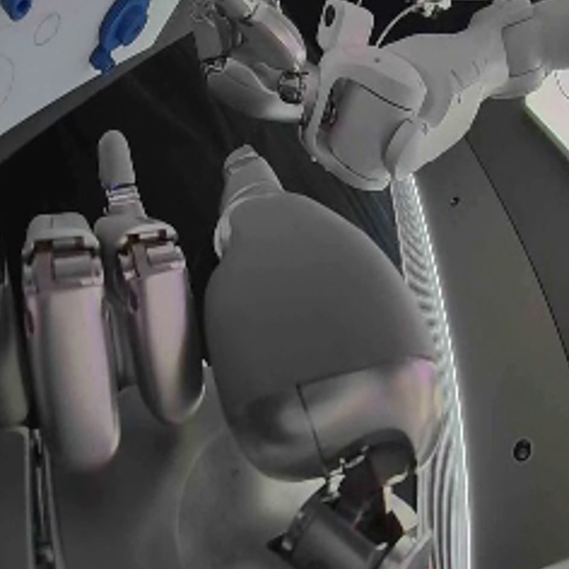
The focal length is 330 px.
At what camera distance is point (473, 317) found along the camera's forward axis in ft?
5.097

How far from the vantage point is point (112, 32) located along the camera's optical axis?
215 mm

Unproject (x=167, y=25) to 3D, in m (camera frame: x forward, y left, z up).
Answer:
(0.376, 0.159, 0.294)

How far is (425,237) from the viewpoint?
2002mm

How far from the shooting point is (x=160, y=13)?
310 millimetres

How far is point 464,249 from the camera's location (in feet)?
5.800

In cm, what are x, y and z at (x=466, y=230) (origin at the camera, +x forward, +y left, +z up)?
(181.0, -108.6, 20.0)

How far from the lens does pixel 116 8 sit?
19.8cm

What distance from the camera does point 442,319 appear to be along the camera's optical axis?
1655 mm

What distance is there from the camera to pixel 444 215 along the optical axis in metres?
1.963

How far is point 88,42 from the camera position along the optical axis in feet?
0.677

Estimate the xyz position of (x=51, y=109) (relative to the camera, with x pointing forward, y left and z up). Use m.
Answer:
(0.239, 0.225, 0.129)
